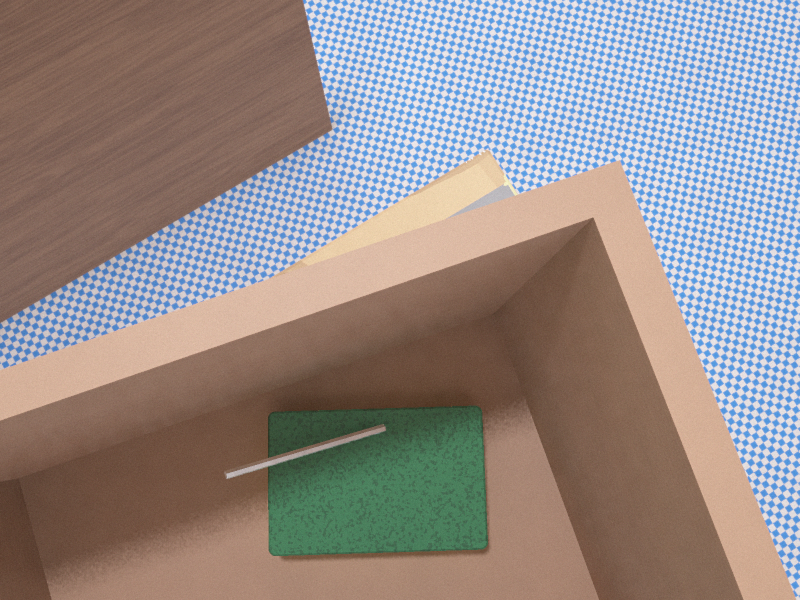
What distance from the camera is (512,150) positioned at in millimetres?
1134

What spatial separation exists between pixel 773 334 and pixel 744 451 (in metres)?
0.174

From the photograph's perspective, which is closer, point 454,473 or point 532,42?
point 454,473

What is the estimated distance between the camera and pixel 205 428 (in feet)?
1.365

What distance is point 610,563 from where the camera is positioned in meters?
0.344

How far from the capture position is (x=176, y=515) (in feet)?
1.344

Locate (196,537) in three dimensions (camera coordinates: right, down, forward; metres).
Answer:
(-0.109, 0.127, 0.408)

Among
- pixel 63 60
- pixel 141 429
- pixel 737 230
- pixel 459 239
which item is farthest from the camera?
pixel 737 230

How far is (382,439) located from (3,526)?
195 millimetres

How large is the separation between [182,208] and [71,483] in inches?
28.61

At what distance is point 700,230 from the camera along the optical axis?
111.8cm

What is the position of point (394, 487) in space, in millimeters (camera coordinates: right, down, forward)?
(-3, 95, 386)

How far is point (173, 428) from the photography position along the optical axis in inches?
16.38

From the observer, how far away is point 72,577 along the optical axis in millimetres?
405

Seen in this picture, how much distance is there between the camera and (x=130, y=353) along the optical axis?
8.07 inches

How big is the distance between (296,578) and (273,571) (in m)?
0.013

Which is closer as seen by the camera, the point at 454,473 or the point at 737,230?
the point at 454,473

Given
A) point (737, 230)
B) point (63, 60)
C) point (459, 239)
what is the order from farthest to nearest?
point (737, 230) → point (63, 60) → point (459, 239)

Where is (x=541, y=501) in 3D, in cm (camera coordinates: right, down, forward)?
(7.7, 10.9, 41.1)

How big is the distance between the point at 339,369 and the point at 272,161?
753 millimetres

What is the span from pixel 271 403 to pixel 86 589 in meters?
0.137

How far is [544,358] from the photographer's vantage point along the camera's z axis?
335mm

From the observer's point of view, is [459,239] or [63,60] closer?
[459,239]
